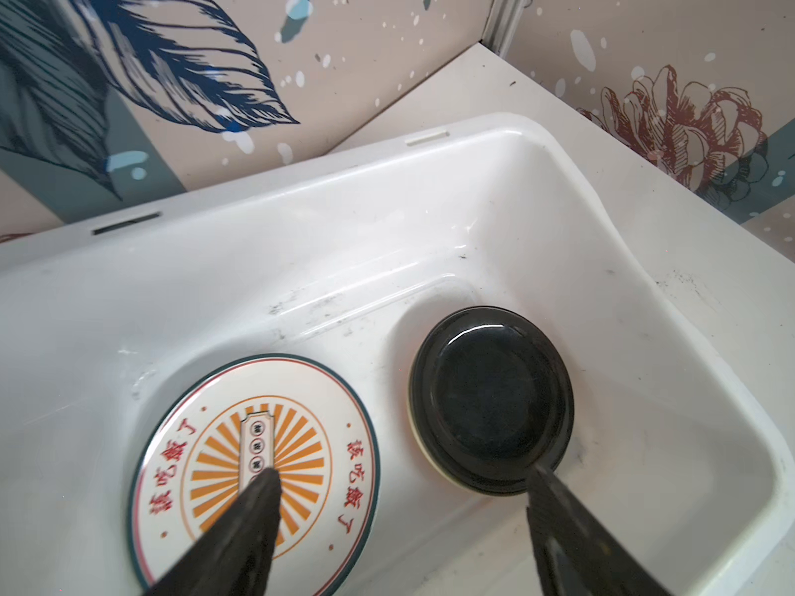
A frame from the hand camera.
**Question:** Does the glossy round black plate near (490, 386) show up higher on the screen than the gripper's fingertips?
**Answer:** Yes.

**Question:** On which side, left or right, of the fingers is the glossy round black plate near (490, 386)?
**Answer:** I'd say right.

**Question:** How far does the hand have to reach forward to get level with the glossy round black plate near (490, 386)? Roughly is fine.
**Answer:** Still 19 centimeters.

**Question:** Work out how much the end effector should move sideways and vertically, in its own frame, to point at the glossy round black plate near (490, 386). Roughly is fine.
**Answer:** Shift 9 centimeters to the right and 13 centimeters down.

